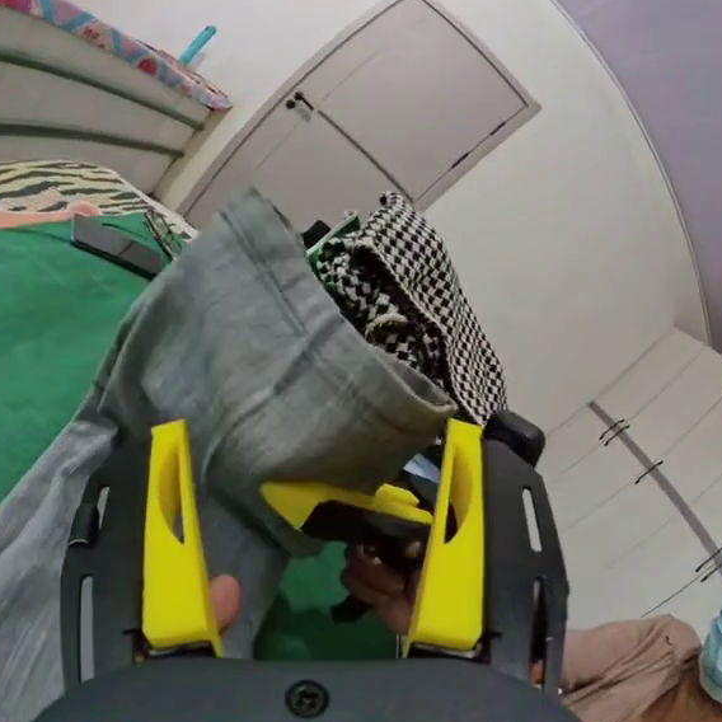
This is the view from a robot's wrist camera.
**Say the depth of the surface at (298, 586). (Unit: cm) Digits only.**
40

**How far off is the surface at (411, 153) from whoever took this picture? (Unit: cm) Digits only.**
258

**Based on this photo, what's the distance between the surface at (454, 206) and the surface at (340, 179)? (Unit: cm) Digits only.**
90

**Determine whether the surface at (340, 179) is located at a distance greater than 110 cm from the camera.**
Yep.

**Can you tell how far the surface at (548, 244) is from the camera? (Unit: cm) Digits only.**
285

**Is the surface at (626, 337) at a shallower depth than the surface at (454, 206)?**
Nope.

**At what distance from the camera does the surface at (484, 231) appear? (Unit: cm) Digits only.**
280

**Tell me the distance between the surface at (484, 231) and the surface at (298, 586). (Unit: cm) Digits only.**
297

